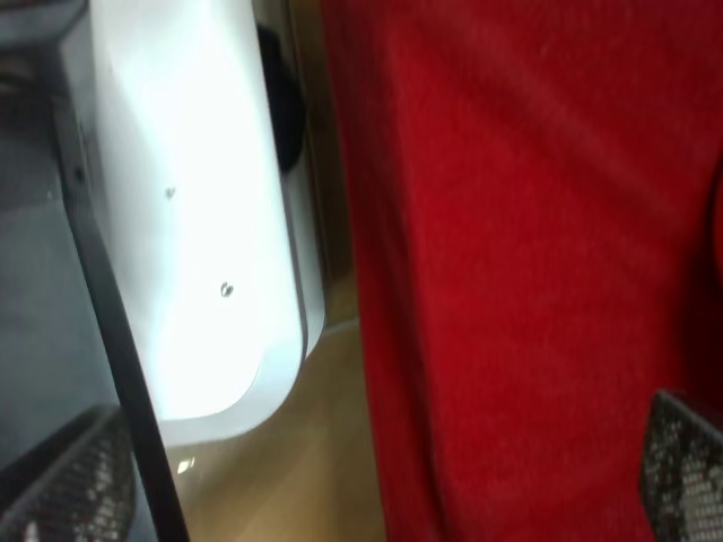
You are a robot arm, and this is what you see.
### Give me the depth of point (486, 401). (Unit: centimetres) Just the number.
27.2

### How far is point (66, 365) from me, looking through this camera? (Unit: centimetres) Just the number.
27.2

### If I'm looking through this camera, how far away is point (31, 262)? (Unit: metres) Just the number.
0.276

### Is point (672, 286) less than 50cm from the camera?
yes

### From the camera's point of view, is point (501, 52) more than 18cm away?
yes

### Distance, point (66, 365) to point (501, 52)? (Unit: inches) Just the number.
8.1

